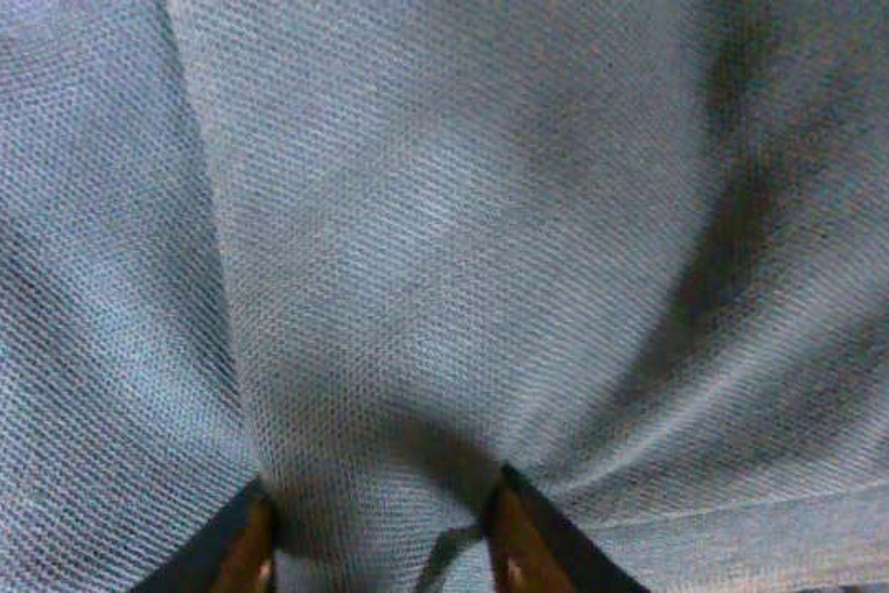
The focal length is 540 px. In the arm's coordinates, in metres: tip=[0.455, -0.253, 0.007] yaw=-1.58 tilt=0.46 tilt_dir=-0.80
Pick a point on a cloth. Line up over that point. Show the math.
Cloth: at (364, 247)
Going straight down, the gripper lands at: (397, 491)
Offset right in the image ≈ -0.008 m
Offset up in the image ≈ 0.043 m
Image right, in the arm's axes = (cos(yaw), sin(yaw)) = (cos(-1.58), sin(-1.58)) = (-0.009, -1.000)
Image up, in the arm's axes = (-sin(yaw), cos(yaw)) = (1.000, -0.009)
Move = offset right · image right + offset up · image up = -0.008 · (-0.009, -1.000) + 0.043 · (1.000, -0.009) = (0.043, 0.008) m
Target = tip + move = (0.455, -0.253) + (0.043, 0.008) = (0.498, -0.245) m
Length of the move = √(0.043² + 0.008²) = 0.044 m
Already lined up (within 0.02 m)? 0.044 ≥ 0.02, so no
